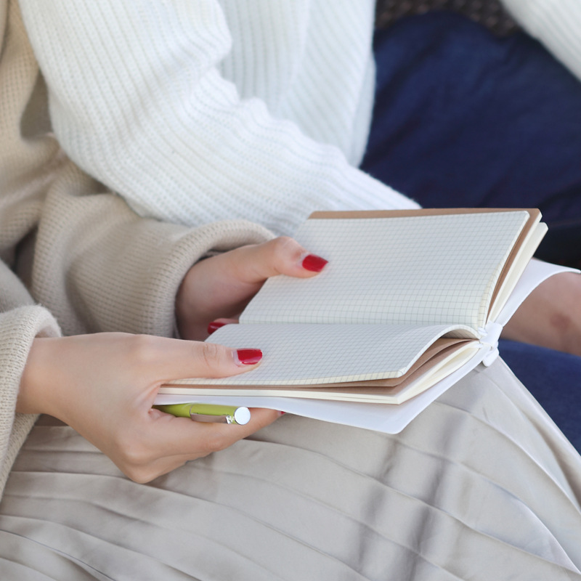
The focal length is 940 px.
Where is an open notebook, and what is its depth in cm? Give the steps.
Position in the image: (381, 311)
Edge pixels: (157, 401), (544, 233)
Apparent size = √((544 − 157)² + (401 − 233)²) = 422 px
Physical size ≈ 23.4 cm
Depth = focal length × physical size / apparent size = 940 × 23.4 / 422 = 52.1 cm
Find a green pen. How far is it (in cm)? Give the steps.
Position in the image: (208, 412)
Edge pixels: (153, 406), (249, 416)
Apparent size = √((249 − 153)² + (416 − 406)²) = 97 px
Physical size ≈ 5.1 cm
Depth = focal length × physical size / apparent size = 940 × 5.1 / 97 = 49.4 cm
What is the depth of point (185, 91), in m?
0.673
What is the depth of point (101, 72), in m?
0.664
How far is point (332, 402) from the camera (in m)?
0.476
